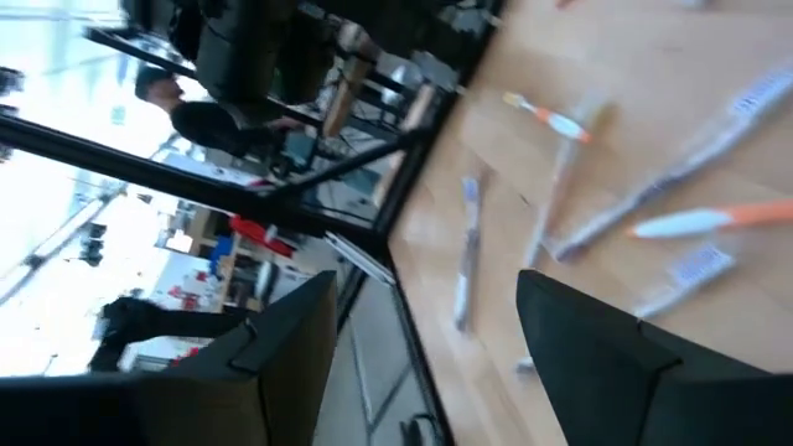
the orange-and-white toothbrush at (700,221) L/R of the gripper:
Right.
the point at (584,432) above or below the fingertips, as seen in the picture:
Below.
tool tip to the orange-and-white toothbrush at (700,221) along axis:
0.131 meters.
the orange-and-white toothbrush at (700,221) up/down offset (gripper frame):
Down by 0.030 meters.
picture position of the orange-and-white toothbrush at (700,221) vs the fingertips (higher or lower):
Higher.
